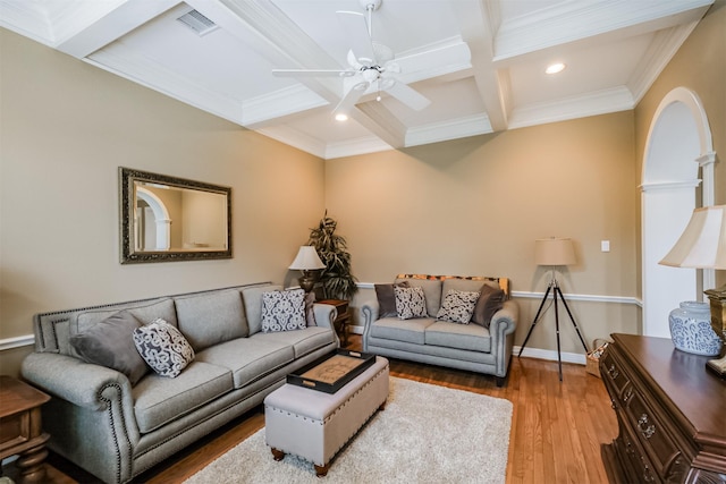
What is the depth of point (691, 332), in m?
1.585
